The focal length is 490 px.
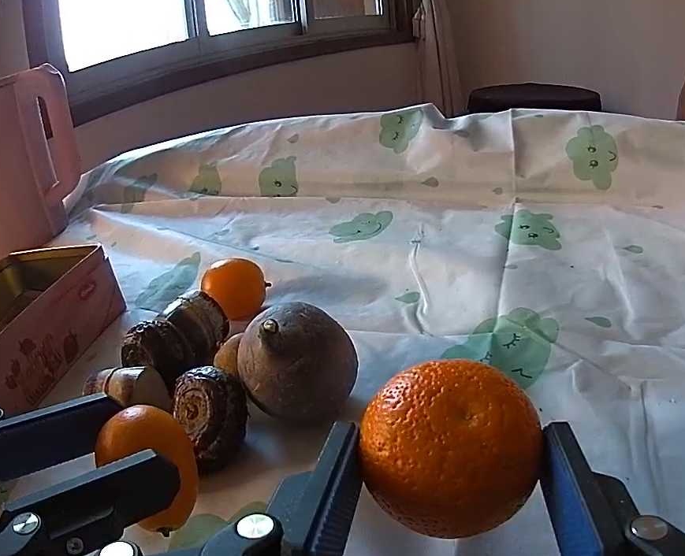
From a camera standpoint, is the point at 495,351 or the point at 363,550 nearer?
the point at 363,550

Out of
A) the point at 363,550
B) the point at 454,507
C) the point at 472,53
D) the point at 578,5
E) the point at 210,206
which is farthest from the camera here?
the point at 472,53

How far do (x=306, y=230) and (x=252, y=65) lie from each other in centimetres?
141.3

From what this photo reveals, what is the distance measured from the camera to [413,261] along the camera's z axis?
0.963ft

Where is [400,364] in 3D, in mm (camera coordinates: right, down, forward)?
(26, 39, 214)

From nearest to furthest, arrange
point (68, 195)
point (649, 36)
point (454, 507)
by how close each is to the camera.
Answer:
1. point (454, 507)
2. point (68, 195)
3. point (649, 36)

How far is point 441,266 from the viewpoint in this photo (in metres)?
0.280

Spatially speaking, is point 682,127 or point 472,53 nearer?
point 682,127

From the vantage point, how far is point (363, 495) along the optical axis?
156 mm

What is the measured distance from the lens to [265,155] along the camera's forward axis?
1.552 ft

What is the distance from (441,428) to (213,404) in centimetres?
10.9

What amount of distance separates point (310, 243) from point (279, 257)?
0.024 metres

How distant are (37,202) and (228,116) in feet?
3.722

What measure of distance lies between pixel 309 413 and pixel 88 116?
1.341 m

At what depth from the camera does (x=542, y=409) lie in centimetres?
17.5

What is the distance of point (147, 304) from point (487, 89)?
211.3 cm

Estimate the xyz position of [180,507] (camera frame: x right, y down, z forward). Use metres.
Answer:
(-0.052, 0.066, 0.128)

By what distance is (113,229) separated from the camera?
1.517 feet

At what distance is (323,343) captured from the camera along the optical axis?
181 millimetres

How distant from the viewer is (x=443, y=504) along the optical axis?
0.307 feet

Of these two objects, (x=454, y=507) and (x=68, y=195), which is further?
(x=68, y=195)

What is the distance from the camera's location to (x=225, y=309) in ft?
0.885

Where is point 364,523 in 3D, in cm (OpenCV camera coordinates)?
(0.4, 8.1, 14.6)
